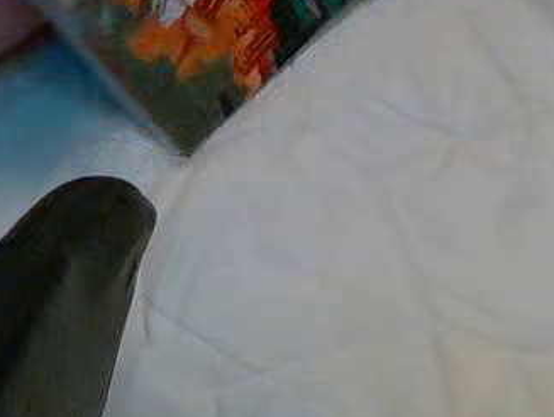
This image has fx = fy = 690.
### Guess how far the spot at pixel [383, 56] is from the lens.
35.7 centimeters.

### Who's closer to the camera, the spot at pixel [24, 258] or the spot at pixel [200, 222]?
The spot at pixel [24, 258].

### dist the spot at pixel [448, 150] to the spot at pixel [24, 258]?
26.2 centimeters.

